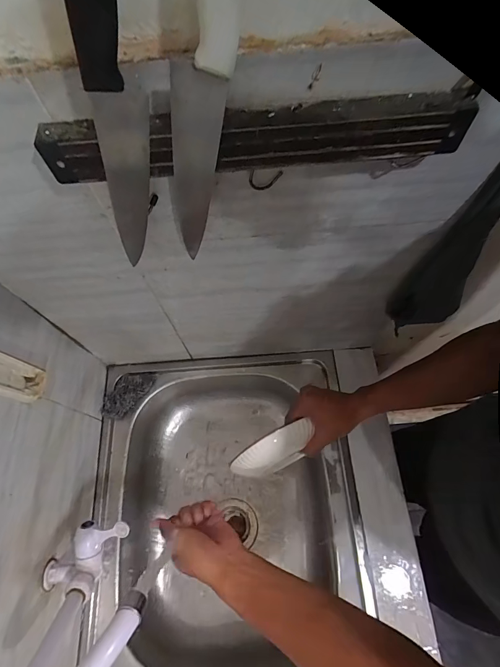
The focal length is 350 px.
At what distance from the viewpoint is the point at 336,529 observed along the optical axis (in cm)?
64.9

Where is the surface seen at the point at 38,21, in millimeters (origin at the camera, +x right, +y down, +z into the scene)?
(-135, -199, 222)

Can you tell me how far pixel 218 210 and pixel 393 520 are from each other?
2.001ft

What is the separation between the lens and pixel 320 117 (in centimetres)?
26.5

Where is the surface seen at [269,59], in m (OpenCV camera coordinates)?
(0.013, -0.187, 0.239)

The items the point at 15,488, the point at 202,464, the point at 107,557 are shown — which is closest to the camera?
the point at 15,488

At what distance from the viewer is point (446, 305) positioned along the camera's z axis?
1.729ft

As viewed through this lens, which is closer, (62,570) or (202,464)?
(62,570)

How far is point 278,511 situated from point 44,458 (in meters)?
0.48

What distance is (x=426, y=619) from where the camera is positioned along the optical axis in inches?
22.33

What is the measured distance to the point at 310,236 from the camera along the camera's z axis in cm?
41.9

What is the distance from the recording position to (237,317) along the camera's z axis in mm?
596

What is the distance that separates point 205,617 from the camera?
66.6 centimetres

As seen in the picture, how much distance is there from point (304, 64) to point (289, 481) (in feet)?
2.46

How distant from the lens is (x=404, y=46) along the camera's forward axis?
246mm

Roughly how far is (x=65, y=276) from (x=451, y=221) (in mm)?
484

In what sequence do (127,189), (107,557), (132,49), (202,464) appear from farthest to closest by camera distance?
(202,464)
(107,557)
(127,189)
(132,49)

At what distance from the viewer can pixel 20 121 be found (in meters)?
0.27

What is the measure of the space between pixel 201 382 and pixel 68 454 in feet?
0.95

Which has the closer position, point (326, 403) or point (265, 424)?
point (326, 403)

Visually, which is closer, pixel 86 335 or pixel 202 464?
pixel 86 335

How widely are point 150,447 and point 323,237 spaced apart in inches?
24.82

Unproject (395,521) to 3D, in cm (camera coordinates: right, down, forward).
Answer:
(26.2, 33.8, 62.8)
